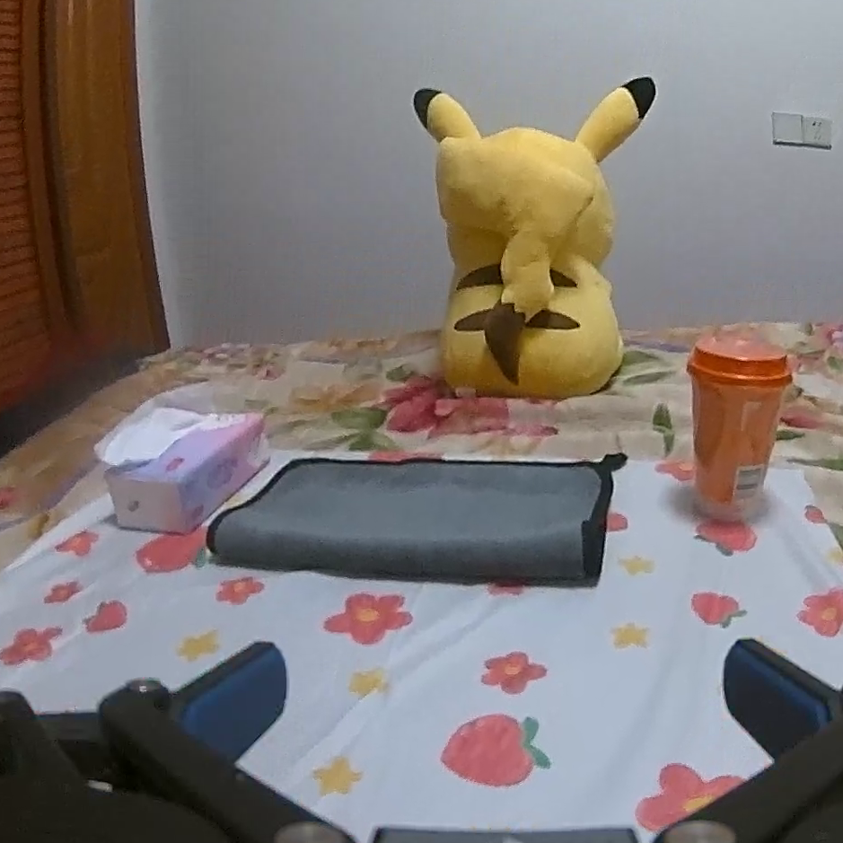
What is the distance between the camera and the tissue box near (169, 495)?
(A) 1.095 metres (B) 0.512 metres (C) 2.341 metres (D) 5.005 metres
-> B
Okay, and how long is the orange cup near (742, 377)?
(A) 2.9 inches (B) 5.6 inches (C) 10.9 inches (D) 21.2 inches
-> B
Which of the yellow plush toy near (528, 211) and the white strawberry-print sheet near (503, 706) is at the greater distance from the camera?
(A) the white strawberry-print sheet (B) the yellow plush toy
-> B
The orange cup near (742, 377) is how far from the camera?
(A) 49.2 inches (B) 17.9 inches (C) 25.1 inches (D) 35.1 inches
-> B
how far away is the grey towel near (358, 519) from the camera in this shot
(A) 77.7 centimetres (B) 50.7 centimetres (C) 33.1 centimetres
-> B
